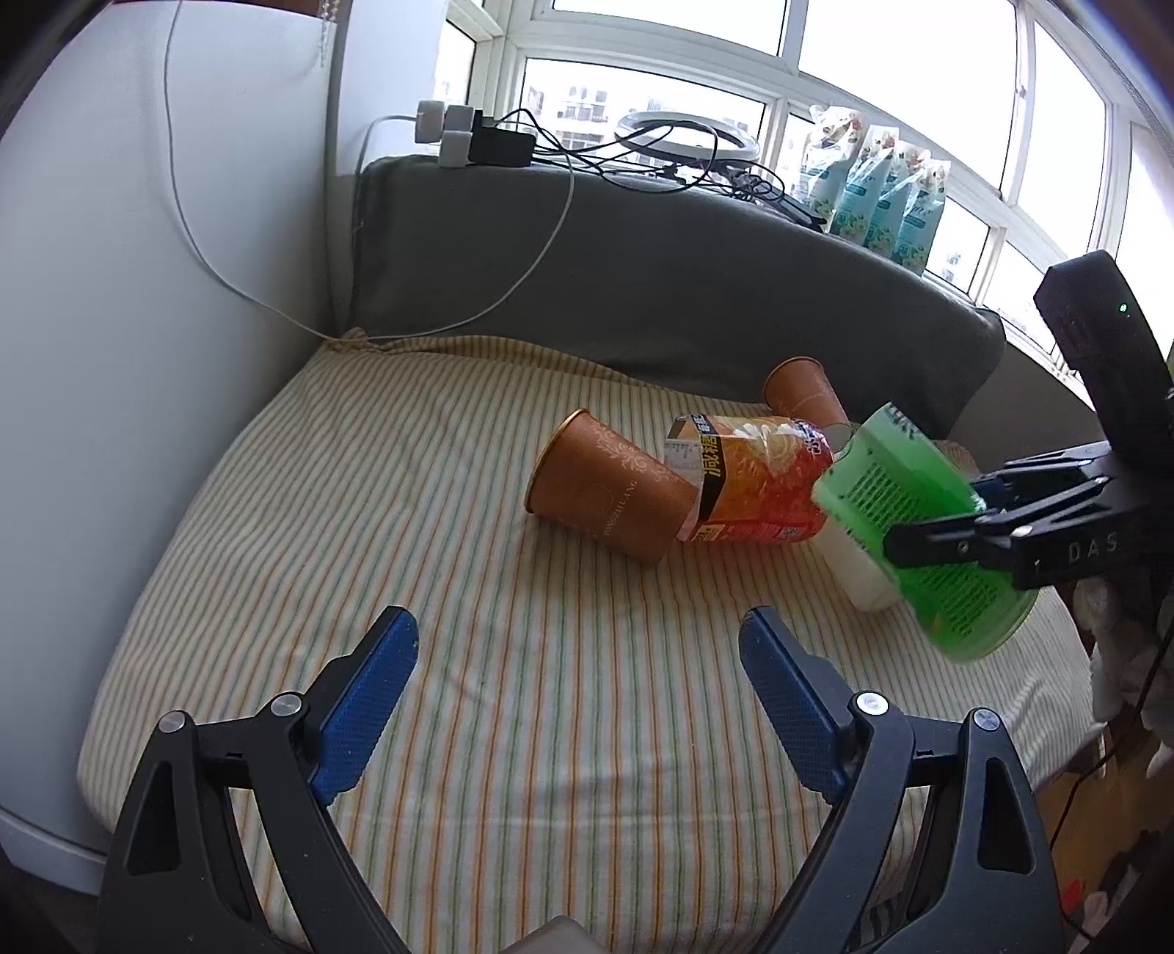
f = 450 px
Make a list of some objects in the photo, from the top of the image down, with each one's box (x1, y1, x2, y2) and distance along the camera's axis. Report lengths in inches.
- blue white pouch: [793, 106, 863, 230]; 17.1 in
- black power adapter: [468, 110, 536, 168]; 13.6 in
- white ring light: [616, 111, 761, 164]; 23.7 in
- blue white pouch: [829, 125, 899, 244]; 18.4 in
- blue white pouch: [864, 141, 930, 258]; 17.2 in
- brown paper cup: [763, 357, 853, 452]; 14.8 in
- brown paper cup: [525, 409, 698, 562]; 9.4 in
- orange snack package: [665, 415, 832, 543]; 9.4 in

